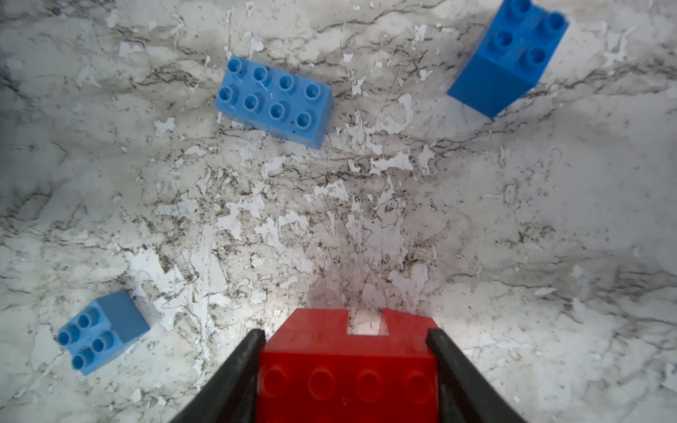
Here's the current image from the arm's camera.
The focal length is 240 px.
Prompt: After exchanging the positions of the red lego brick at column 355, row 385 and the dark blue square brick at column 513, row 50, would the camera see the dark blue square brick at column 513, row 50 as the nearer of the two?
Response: Yes.

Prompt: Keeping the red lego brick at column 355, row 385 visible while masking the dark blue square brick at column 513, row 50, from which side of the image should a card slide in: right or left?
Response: Right.

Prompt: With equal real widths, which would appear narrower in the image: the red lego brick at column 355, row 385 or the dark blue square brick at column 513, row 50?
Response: The dark blue square brick.

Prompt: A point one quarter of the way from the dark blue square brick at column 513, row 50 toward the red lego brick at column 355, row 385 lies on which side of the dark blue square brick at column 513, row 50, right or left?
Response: Left.

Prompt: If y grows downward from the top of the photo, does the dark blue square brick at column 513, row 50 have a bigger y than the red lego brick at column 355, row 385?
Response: No.

